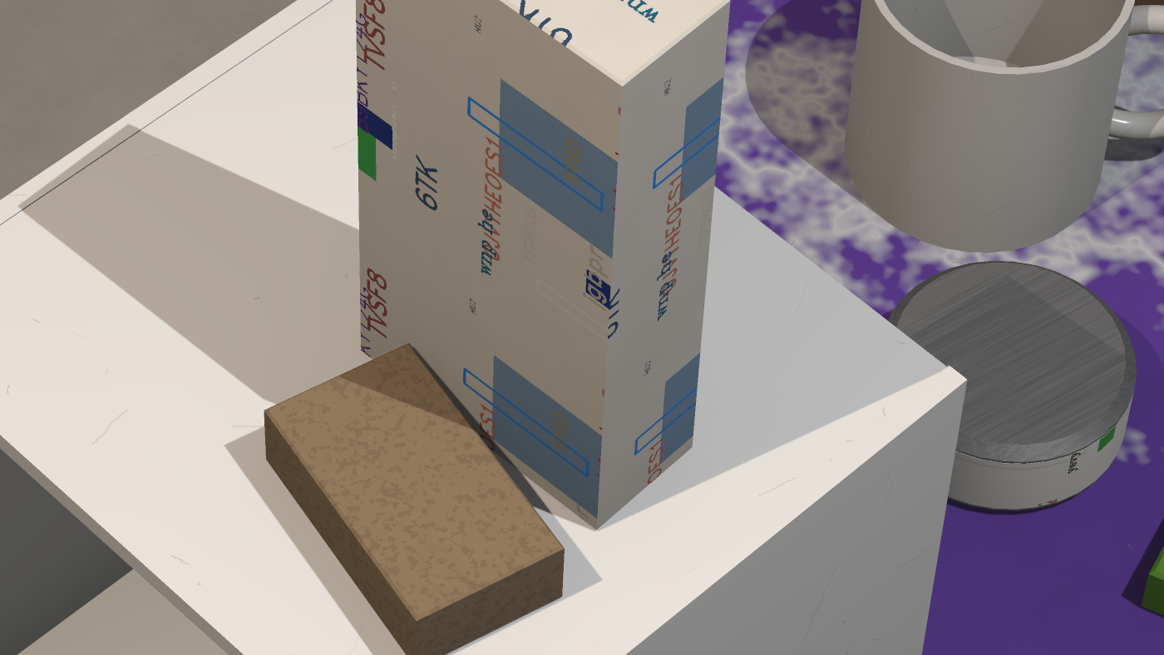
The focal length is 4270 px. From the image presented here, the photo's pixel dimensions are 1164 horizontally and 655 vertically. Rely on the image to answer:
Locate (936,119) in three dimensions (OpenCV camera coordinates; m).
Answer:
(0.120, -0.070, 1.440)

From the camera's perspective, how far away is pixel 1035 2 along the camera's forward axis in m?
1.509

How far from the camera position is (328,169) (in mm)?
1225

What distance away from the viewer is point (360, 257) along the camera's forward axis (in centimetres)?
115.1

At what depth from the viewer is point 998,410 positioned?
4.590 feet

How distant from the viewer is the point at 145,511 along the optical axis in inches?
45.17

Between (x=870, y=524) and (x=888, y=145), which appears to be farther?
(x=888, y=145)

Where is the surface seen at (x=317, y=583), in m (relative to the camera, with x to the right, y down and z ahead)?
(-0.070, 0.068, 1.134)

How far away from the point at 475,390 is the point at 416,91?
0.348ft

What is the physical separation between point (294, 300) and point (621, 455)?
0.118m

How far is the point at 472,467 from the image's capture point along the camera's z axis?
113.1 centimetres

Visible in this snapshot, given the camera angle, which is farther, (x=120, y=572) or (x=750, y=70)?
(x=750, y=70)

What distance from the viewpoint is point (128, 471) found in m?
1.156

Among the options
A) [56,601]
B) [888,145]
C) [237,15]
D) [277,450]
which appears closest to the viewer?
[277,450]

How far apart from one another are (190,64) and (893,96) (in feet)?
4.263

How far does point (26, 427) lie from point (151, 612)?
219 millimetres

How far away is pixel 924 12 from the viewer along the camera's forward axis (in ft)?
4.968
